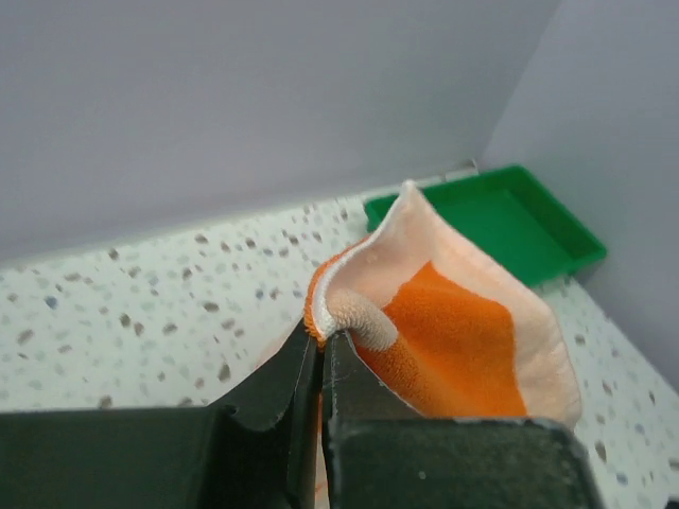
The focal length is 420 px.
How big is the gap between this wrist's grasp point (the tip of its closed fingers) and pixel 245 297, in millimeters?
484

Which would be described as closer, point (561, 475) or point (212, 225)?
point (561, 475)

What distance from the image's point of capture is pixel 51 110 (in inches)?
19.07

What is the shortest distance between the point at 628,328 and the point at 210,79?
78.1 cm

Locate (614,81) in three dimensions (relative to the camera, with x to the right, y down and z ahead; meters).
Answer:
(0.424, -0.279, 0.646)

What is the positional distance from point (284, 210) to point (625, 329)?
0.636 meters

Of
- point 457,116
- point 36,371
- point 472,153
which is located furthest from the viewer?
point 472,153

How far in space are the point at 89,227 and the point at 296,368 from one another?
664mm

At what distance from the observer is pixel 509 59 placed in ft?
2.441

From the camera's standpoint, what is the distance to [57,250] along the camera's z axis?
0.609 m

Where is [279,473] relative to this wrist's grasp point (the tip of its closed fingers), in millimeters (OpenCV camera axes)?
(0, 3, -97)

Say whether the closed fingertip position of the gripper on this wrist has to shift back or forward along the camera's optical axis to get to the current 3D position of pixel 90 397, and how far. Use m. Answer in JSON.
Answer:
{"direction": "forward", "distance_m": 0.342}

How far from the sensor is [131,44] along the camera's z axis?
1.531 ft

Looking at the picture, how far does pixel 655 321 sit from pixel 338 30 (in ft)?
2.221

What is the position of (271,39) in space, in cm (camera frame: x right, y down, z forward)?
(-9.8, -28.4, 53.3)

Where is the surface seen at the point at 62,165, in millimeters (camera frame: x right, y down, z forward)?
(-375, -121, 540)

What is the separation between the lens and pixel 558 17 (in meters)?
0.698

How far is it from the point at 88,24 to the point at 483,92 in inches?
25.27

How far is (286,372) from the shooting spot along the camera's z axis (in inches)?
3.66

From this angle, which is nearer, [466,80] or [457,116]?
[466,80]

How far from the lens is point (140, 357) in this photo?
530 mm

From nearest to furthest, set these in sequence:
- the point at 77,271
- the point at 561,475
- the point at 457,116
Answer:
the point at 561,475 < the point at 77,271 < the point at 457,116

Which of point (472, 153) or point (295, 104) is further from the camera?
point (472, 153)

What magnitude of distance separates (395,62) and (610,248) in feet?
1.598

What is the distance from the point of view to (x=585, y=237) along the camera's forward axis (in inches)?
28.90

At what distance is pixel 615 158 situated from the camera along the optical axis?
67.4 centimetres

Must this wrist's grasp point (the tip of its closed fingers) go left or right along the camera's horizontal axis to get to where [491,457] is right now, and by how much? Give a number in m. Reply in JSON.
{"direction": "right", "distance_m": 0.019}
